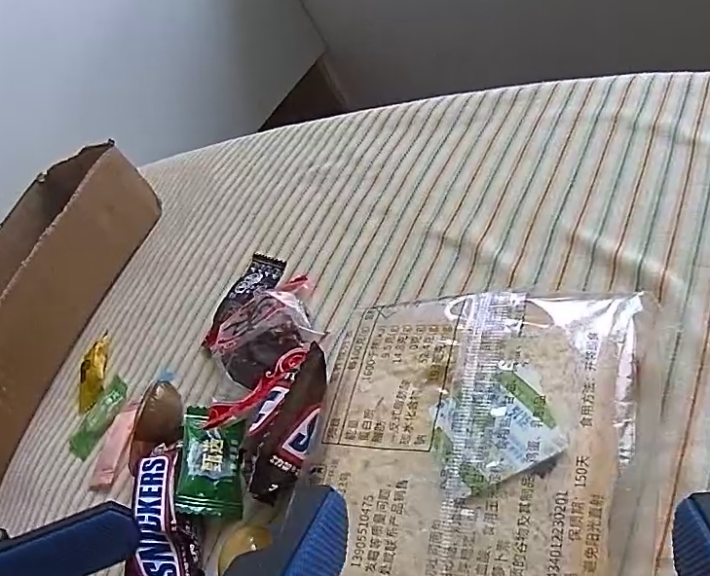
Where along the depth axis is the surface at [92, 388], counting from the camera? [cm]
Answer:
31.4 centimeters.
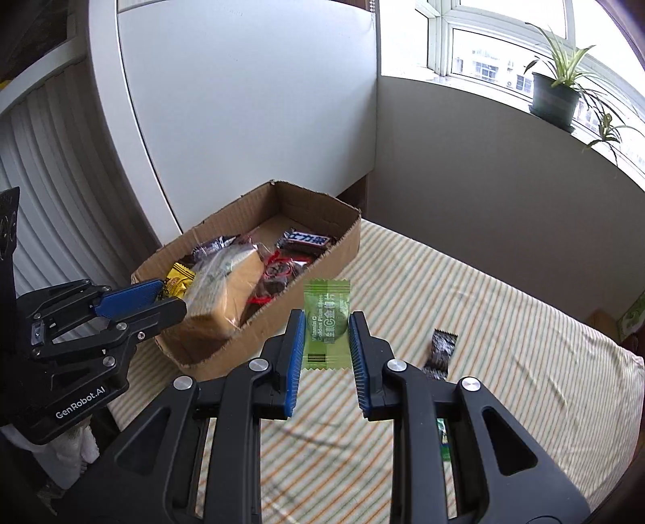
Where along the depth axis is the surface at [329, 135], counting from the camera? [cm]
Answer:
53.0 centimeters.
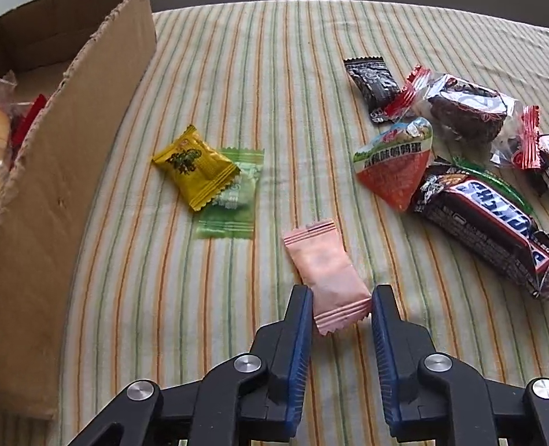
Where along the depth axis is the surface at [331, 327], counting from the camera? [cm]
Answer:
11.7 centimeters.
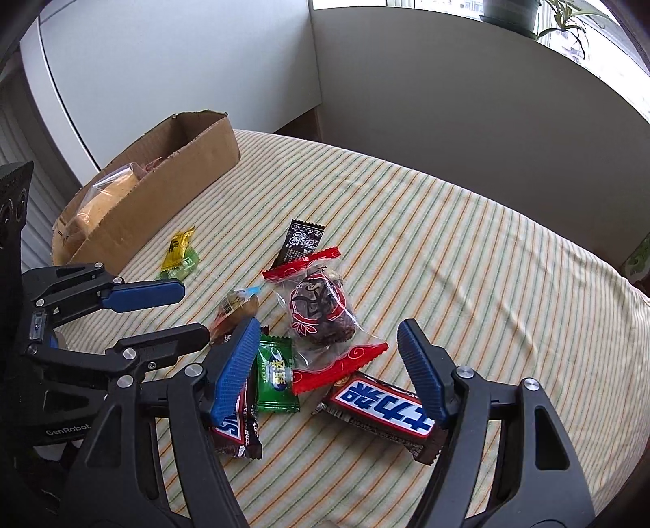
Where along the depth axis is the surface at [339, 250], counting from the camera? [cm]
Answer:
18.7 centimeters.
